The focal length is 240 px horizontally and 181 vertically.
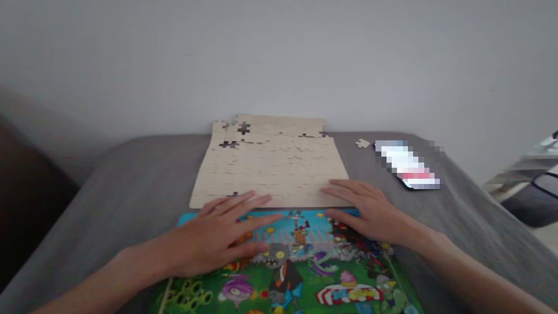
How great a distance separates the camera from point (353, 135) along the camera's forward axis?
0.559 meters

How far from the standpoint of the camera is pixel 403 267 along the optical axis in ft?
1.075

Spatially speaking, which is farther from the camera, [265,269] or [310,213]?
[310,213]

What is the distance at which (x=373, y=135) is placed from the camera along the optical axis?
560 millimetres

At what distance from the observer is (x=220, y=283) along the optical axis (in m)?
0.300

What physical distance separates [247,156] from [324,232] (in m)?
0.227

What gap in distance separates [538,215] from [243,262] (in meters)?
1.360

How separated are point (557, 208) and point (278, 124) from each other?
1.282 m

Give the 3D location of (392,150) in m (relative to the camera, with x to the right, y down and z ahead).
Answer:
(0.247, -0.020, 0.505)

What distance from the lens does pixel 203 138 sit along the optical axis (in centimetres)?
49.2

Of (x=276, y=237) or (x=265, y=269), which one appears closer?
(x=265, y=269)

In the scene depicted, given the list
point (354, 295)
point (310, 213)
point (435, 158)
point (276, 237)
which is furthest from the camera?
point (435, 158)

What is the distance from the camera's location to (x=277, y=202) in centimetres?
39.0

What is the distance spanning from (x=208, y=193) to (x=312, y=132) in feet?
0.909

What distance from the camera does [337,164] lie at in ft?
1.559

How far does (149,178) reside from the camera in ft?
1.332

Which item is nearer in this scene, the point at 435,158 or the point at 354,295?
the point at 354,295

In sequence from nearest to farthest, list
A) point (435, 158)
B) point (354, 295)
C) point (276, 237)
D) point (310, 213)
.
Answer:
1. point (354, 295)
2. point (276, 237)
3. point (310, 213)
4. point (435, 158)

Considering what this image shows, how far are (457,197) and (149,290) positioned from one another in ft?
1.603

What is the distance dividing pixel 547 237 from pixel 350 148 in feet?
3.903

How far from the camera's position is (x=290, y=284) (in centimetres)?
30.3

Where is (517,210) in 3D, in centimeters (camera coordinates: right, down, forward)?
(109.9, 32.3, 109.2)

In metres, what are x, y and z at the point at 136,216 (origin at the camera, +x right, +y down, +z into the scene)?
(-0.200, 0.110, 0.359)
